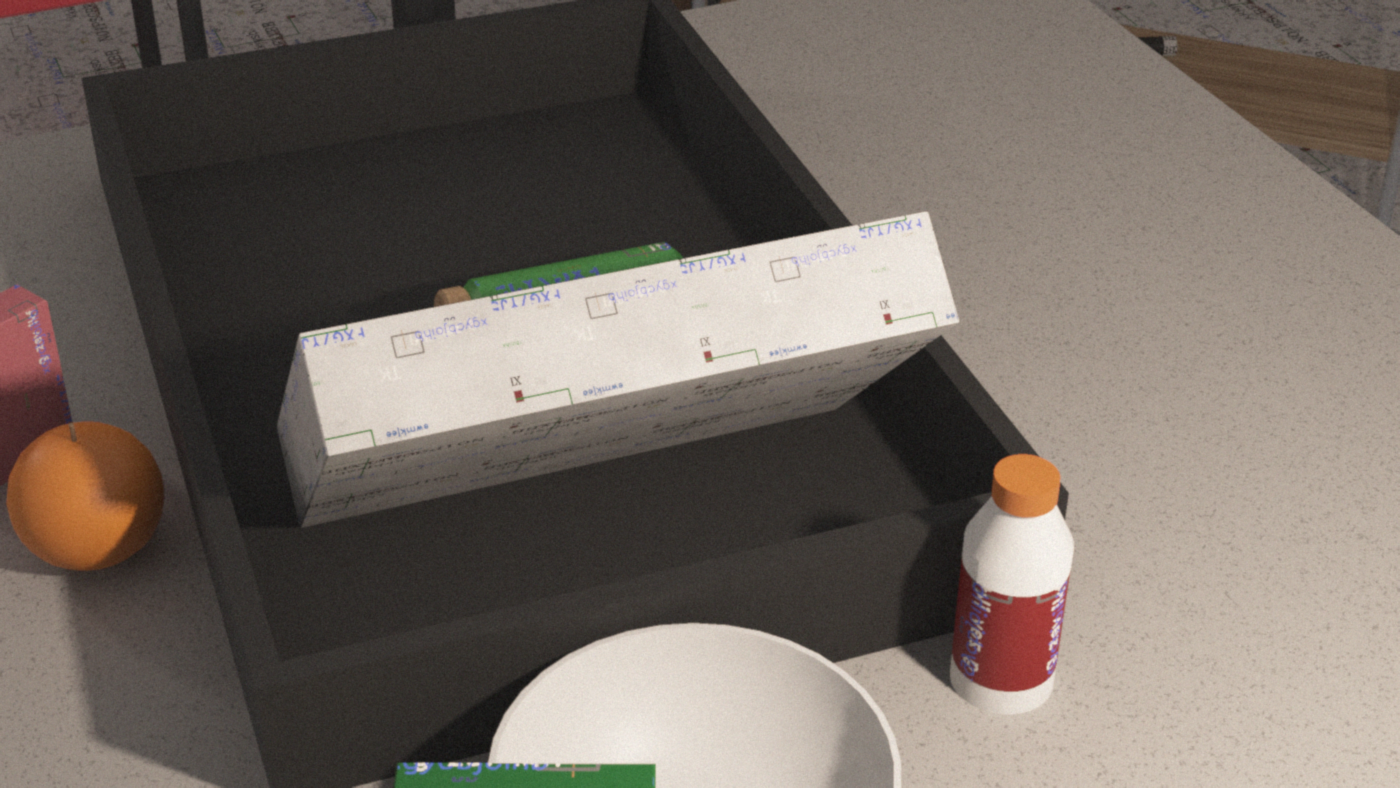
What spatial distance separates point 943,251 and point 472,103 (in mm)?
355

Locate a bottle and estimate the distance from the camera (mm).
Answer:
[1012, 591], 971 mm

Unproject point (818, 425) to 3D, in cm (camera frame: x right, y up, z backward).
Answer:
(6.7, -1.8, -119.7)

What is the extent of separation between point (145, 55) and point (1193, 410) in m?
2.067

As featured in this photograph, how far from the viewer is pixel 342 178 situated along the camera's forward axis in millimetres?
1413

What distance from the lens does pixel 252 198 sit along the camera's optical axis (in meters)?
1.392

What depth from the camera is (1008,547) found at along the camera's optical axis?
0.964 meters

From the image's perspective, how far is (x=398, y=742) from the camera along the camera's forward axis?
971 millimetres

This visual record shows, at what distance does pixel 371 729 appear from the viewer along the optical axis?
960 mm

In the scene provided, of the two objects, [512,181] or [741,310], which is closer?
[741,310]

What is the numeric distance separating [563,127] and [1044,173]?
1.093 feet

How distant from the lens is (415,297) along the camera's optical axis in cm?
129.9

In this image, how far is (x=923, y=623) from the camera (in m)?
1.052

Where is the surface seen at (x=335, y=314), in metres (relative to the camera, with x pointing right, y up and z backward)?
(-0.222, 0.048, -1.283)

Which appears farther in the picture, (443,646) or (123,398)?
(123,398)

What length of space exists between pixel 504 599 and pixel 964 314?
373mm

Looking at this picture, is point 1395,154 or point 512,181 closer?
point 512,181

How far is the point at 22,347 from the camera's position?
1.126 metres
